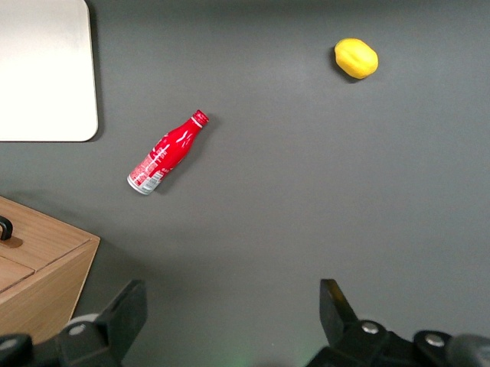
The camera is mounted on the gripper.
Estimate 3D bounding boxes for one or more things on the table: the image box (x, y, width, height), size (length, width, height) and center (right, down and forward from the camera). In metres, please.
- red bottle: [127, 110, 81, 85]; [0.180, 0.049, 0.064]; [-0.134, -0.060, 0.551] m

